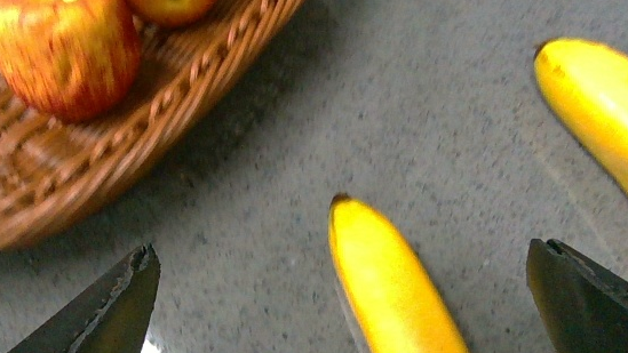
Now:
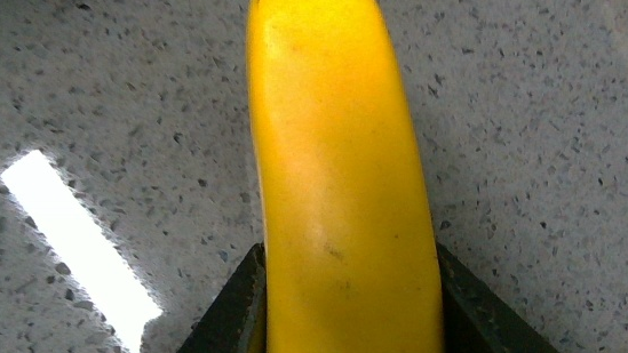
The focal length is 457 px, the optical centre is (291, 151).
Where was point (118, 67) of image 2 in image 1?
[228, 274]
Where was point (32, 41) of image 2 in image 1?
[181, 266]
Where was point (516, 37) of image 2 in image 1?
[465, 206]
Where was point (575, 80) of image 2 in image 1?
[513, 226]
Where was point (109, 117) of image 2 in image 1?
[227, 304]
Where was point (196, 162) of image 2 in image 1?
[279, 325]
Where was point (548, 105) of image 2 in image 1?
[497, 247]
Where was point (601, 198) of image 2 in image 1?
hidden
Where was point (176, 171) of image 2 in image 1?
[269, 331]
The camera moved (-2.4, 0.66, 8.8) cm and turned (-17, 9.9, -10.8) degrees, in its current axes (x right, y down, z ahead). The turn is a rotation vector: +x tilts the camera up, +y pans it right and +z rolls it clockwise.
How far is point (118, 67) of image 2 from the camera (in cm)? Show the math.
Same point in image 1: (228, 274)
Lens distortion: small
With the camera's turn undone = (228, 274) rotated by (17, -9.9, 10.8) degrees = (138, 117)
Shift in y = 117 - 67 = 50 px
Pixels from centre = 117 - 151 = -34 px
Depth = (focal length * move down - pixels from centre * move ahead) / shift = (457 * 0.66 - (-34) * 8.8) / 50 = (301.62 - (-299.2)) / 50 = 600.82 / 50 = 12.0 cm
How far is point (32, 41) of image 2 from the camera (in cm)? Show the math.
Same point in image 1: (181, 266)
Lens distortion: small
With the camera's turn undone = (181, 266) rotated by (17, -9.9, 10.8) degrees = (89, 100)
Shift in y = 100 - 41 = 59 px
Pixels from centre = 100 - 151 = -51 px
Depth = (focal length * move down - pixels from centre * move ahead) / shift = (457 * 0.66 - (-51) * 8.8) / 59 = (301.62 - (-448.8)) / 59 = 750.42 / 59 = 12.7 cm
